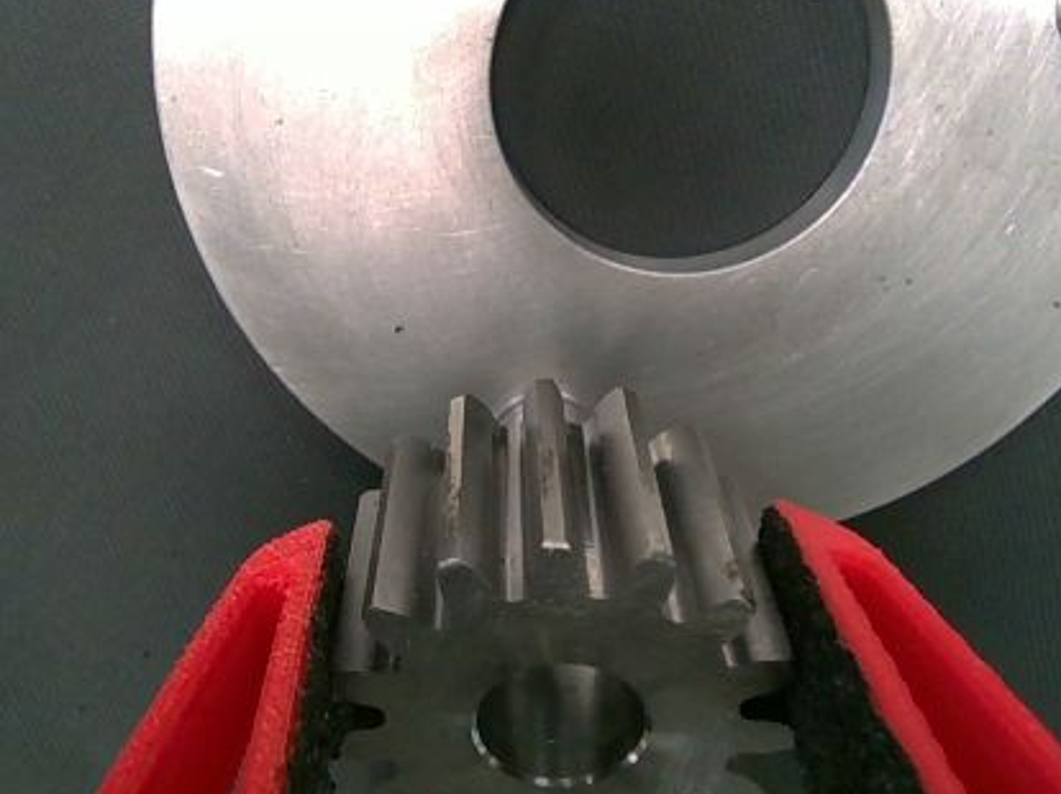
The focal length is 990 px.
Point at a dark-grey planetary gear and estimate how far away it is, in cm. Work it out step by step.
Location: (562, 626)
Opposite edges: (338, 630), (778, 617)
Size in pixels = √((778 - 338)² + (630 - 617)²) = 440 px
True size ≈ 3.9 cm
Distance = focal length · true size / size in pixels = 990 · 3.9 / 440 = 8.8 cm
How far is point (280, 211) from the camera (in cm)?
13.1
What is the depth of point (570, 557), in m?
0.081
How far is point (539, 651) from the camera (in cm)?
8.3
